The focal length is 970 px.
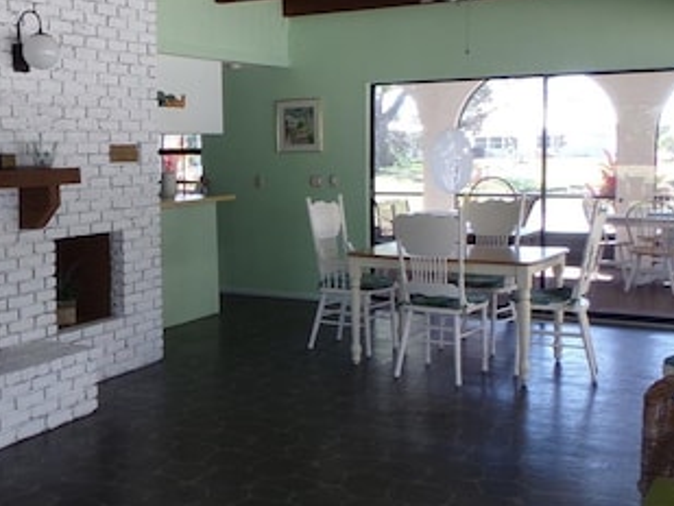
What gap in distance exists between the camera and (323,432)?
4781 mm

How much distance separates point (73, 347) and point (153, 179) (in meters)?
1.49

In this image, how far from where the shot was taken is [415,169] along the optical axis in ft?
28.9

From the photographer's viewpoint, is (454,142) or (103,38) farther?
(454,142)

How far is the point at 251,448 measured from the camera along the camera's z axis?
4.52 metres

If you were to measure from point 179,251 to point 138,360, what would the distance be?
1688mm

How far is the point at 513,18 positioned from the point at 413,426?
4.09 meters

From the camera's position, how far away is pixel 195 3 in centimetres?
726

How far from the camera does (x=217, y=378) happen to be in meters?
5.79

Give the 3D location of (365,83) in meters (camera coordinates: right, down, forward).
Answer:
(0.24, -1.46, 8.38)

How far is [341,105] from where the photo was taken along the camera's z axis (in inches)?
335

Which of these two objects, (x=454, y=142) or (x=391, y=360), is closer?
(x=391, y=360)

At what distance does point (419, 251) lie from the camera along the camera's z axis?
579cm

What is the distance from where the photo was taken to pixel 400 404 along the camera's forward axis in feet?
17.4

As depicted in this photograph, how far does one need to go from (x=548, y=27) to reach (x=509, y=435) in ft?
13.1

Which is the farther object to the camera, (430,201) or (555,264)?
(430,201)

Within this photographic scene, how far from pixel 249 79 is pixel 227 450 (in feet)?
16.4

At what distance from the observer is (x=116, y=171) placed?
5.78m

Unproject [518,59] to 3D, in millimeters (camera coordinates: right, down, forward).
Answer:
(1410, -1527, 7833)

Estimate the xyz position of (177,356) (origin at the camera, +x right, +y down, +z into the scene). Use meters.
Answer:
(-1.05, 0.69, 6.36)

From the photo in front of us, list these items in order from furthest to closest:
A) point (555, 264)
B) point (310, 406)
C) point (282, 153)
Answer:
point (282, 153), point (555, 264), point (310, 406)

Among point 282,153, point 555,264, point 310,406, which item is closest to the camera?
point 310,406

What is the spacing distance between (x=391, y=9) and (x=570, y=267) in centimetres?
293
